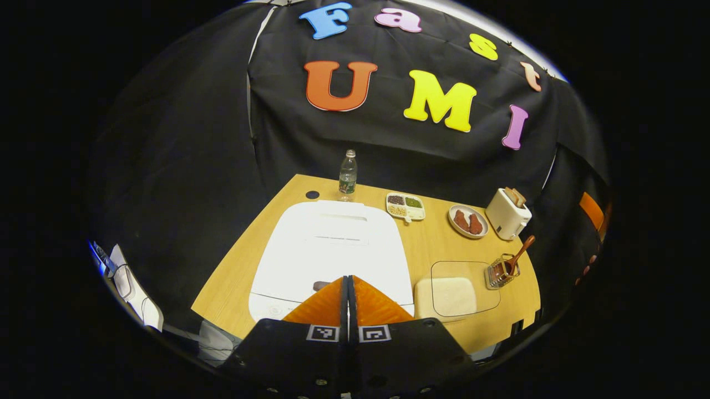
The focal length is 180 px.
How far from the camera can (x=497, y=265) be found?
0.364 meters

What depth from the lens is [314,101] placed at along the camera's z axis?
25.38 inches

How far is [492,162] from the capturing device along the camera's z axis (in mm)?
700

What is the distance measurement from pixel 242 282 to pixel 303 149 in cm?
67.5

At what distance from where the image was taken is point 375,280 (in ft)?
0.691

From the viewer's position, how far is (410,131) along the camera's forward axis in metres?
0.697

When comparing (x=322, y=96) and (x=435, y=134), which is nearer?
(x=322, y=96)

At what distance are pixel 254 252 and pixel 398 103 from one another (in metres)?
0.812

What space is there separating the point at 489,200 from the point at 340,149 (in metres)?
0.855

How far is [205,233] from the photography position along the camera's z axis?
59.2 cm

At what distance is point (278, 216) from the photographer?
53.0 cm

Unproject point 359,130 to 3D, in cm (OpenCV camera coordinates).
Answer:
(1.8, -35.7, 71.3)

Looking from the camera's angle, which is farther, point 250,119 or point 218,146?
point 250,119

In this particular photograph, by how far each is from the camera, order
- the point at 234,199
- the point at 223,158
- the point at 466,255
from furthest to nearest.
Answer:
the point at 234,199 > the point at 223,158 > the point at 466,255

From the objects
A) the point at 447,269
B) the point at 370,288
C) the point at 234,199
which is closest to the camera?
the point at 370,288

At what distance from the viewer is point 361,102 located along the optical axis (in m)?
0.641

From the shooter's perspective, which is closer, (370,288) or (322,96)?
(370,288)

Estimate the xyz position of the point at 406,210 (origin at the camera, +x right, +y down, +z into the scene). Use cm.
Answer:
(18.9, 3.4, 63.1)

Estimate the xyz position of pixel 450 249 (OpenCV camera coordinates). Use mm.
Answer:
(304, 171, 494)

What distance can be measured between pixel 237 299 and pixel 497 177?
119.3 cm

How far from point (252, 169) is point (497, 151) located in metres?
1.283

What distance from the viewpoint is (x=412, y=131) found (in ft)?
2.290

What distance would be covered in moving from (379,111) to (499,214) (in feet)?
2.344
